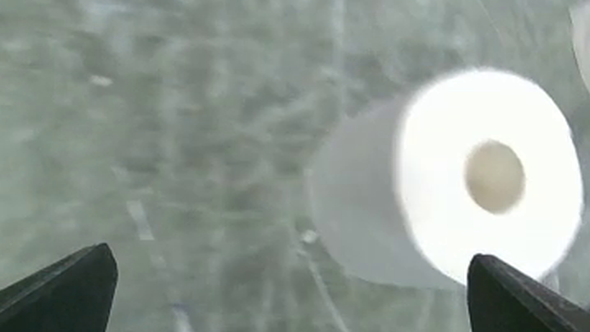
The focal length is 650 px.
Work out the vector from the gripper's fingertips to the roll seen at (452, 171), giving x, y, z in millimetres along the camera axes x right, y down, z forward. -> (70, -25, 148)
